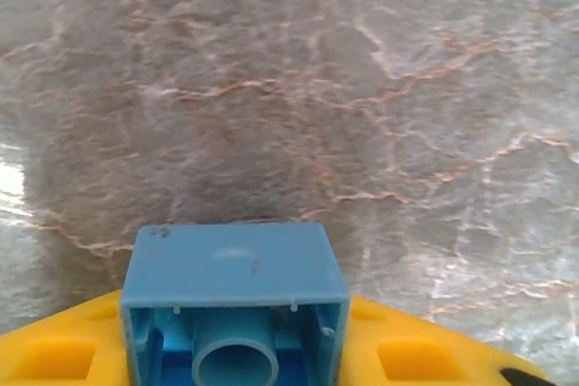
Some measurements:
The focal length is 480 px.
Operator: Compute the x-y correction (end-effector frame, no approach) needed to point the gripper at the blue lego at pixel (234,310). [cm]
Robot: Right 0.0 cm and up 1.8 cm
